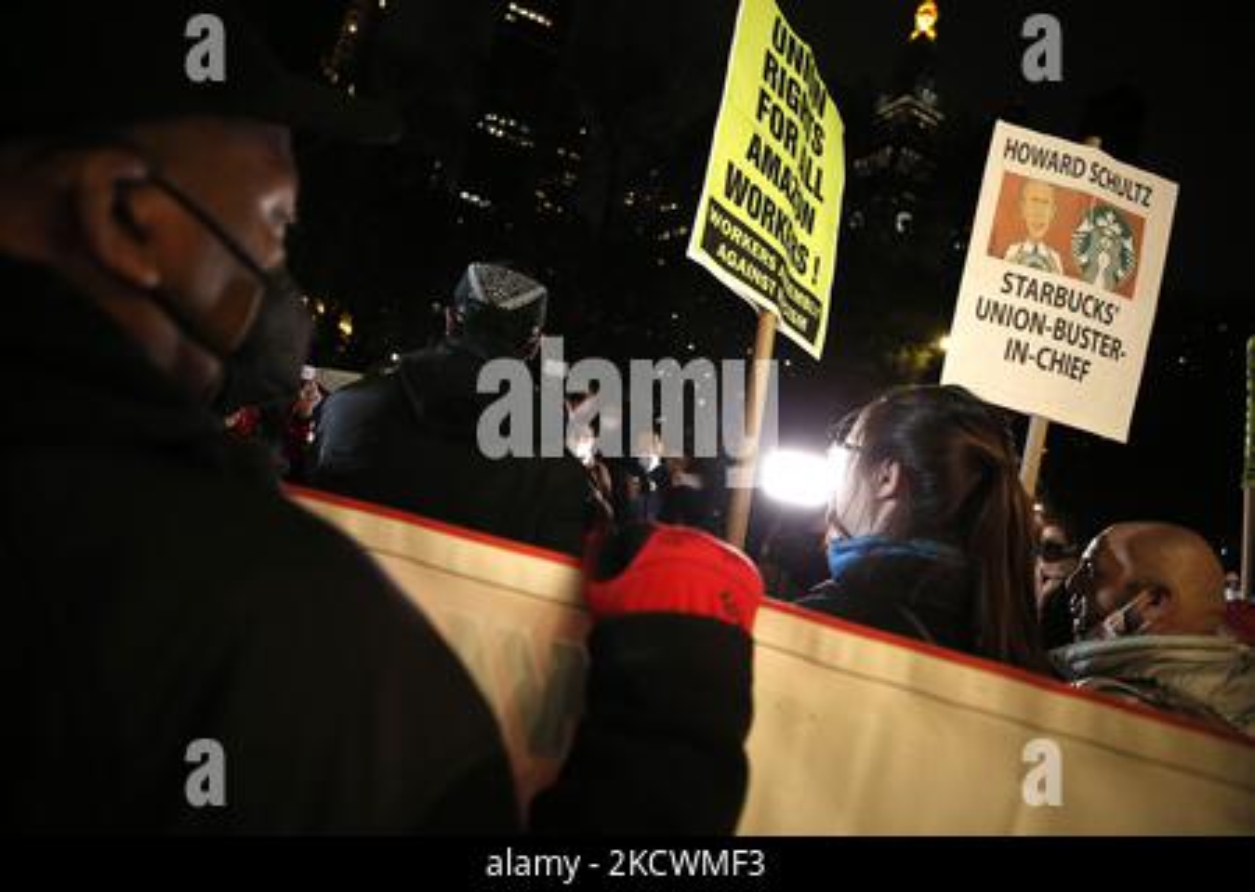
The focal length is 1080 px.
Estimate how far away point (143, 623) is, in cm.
73.9
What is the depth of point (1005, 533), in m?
1.43
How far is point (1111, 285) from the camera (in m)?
2.26
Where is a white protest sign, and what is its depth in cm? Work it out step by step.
Location: (1061, 282)
Edges: (1052, 419), (1072, 143)
Size in the image = √((1072 - 1052)² + (419 - 143)²) = 277 px
Real size ≈ 56.6 cm
Depth = focal length × real size / size in the image = 1080 × 56.6 / 277 = 220.7 cm
